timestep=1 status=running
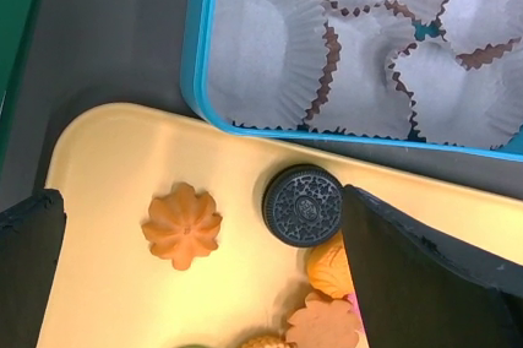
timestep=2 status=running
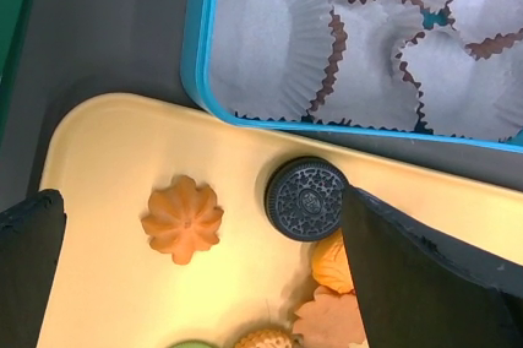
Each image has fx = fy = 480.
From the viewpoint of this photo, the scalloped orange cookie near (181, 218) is 0.245 meters away.
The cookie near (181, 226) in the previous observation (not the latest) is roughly 0.042 meters across.
